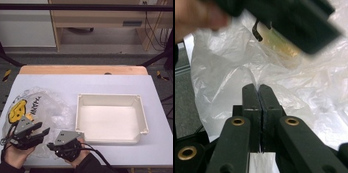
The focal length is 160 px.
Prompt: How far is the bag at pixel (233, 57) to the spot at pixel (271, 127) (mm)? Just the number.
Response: 172

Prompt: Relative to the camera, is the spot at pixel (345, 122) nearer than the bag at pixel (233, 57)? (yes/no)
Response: yes

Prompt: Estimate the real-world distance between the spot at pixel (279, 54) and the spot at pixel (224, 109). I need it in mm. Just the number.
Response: 118

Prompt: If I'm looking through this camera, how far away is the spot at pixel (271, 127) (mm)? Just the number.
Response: 81

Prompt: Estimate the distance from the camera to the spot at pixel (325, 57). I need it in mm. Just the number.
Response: 258

